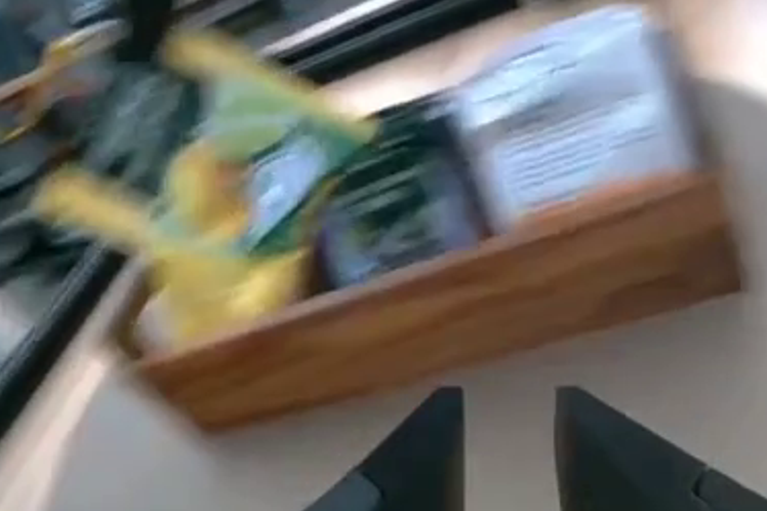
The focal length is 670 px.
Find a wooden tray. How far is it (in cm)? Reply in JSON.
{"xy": [630, 257], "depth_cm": 21.5}
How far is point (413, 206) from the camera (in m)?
0.256
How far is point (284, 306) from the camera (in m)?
0.250
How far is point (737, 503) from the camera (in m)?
0.066
